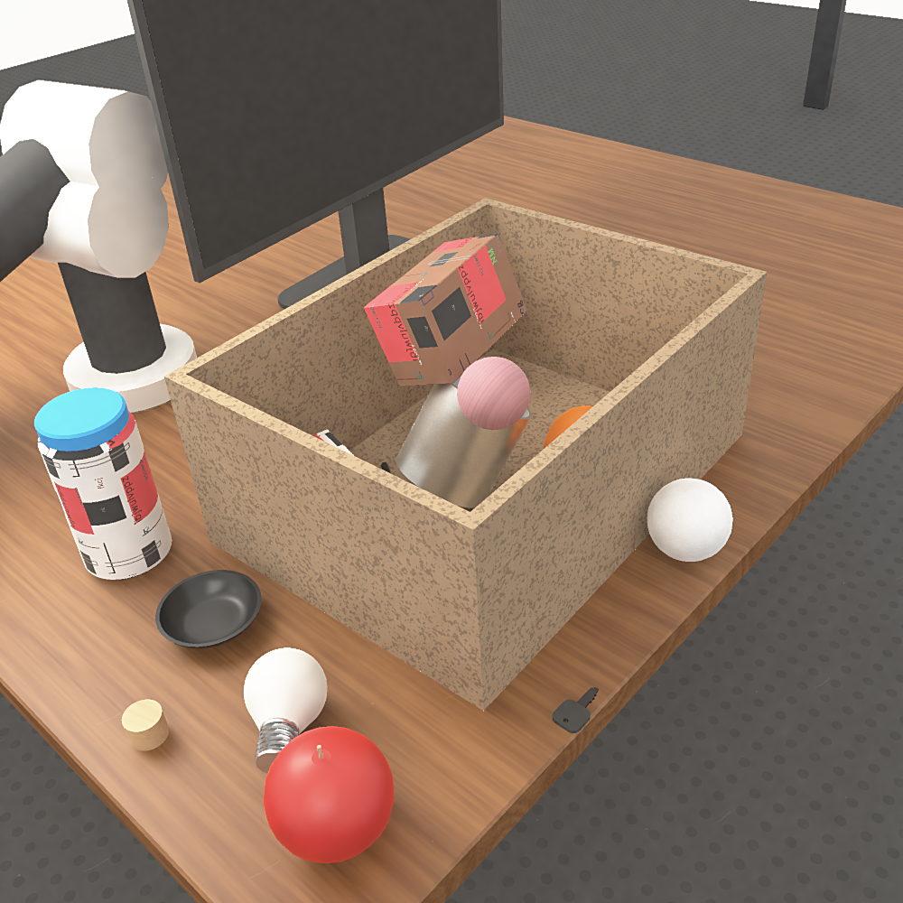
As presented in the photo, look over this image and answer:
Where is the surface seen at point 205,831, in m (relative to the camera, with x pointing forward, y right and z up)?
(0.619, -0.157, -0.242)

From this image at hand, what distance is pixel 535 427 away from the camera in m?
0.942

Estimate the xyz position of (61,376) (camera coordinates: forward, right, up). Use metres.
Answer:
(1.076, -0.432, 0.084)

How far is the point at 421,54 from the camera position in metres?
1.115

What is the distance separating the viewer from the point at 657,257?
86.6 centimetres

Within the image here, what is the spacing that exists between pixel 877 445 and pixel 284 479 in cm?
159.7

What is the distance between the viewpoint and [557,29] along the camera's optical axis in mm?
4661

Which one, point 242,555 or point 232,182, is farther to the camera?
point 232,182

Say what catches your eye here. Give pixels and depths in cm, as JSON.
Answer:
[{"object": "bulb", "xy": [283, 699], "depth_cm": 64.0}, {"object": "bowl", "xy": [209, 609], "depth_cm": 77.0}]

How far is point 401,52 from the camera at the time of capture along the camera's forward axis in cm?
108.8

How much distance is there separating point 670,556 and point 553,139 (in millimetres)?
999

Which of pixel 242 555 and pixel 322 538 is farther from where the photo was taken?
pixel 242 555

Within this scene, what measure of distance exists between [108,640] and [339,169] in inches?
22.68

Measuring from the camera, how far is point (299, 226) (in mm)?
1052

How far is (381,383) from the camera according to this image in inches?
36.67

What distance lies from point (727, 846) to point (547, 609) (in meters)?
0.776

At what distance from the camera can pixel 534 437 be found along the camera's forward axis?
36.60 inches

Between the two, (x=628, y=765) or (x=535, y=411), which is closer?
(x=535, y=411)
